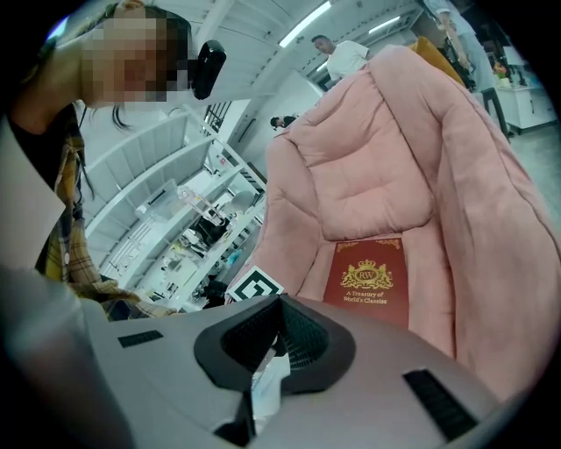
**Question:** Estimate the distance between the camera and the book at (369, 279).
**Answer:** 23.8cm

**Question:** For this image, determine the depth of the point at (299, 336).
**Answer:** 7.8cm

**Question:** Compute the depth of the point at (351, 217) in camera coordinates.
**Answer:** 39.8cm

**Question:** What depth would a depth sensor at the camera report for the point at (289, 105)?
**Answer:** 325.7cm

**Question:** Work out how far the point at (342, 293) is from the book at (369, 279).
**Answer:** 6.5cm

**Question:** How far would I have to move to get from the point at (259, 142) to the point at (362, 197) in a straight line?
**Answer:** 514.2cm

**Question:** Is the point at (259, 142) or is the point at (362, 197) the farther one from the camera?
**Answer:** The point at (259, 142)

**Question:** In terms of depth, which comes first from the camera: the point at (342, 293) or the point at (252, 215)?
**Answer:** The point at (342, 293)

